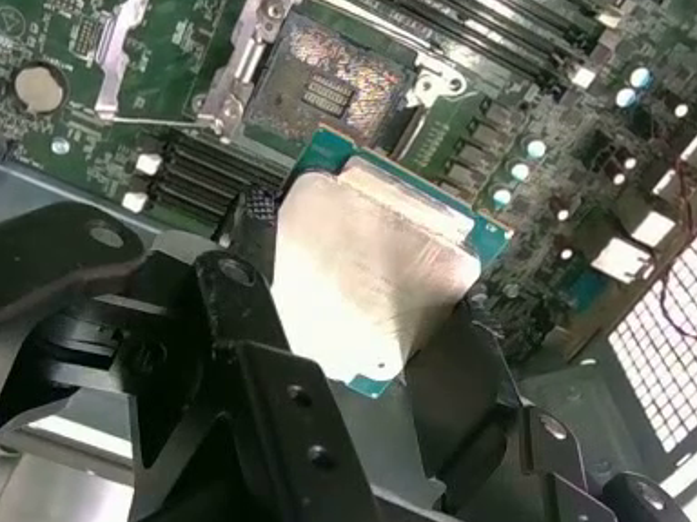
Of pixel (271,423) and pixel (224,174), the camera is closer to pixel (271,423).
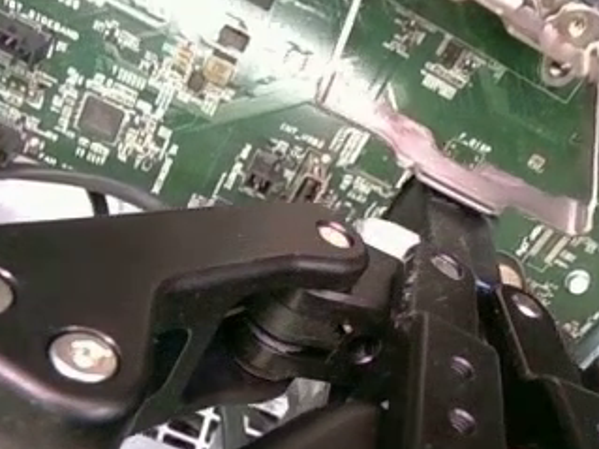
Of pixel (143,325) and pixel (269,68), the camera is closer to pixel (143,325).
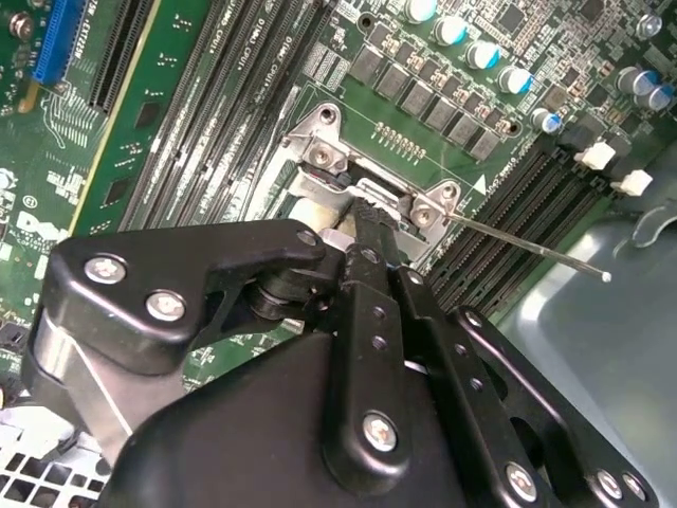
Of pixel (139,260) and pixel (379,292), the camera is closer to pixel (139,260).
